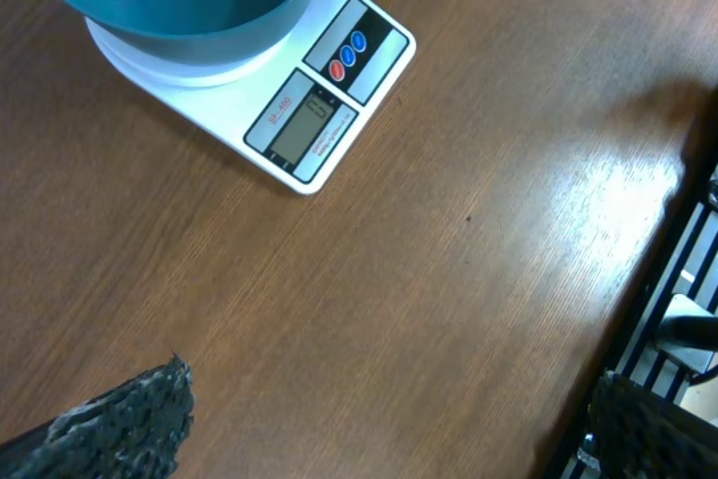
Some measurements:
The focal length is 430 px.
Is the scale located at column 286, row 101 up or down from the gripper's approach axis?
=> Up
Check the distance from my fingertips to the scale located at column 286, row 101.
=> Roughly 264mm
